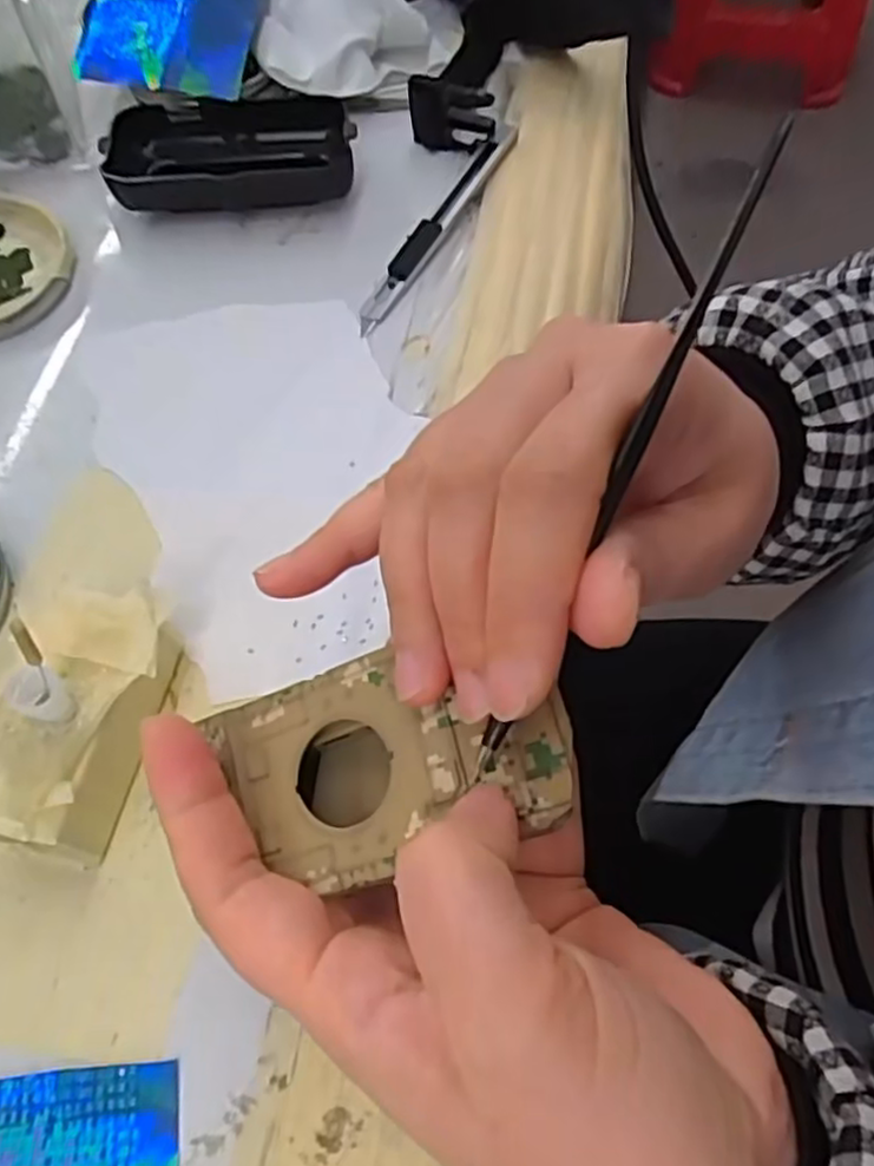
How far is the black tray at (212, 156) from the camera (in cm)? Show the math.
Endpoints: (101, 164), (353, 152)
Physical size ≈ 11.7 cm
Size in the image = sqrt((353 - 101)^2 + (164 - 152)^2) = 252 px
Focal length ≈ 790 px
Depth = focal length * physical size / size in the image = 790 * 11.7 / 252 = 36.7 cm
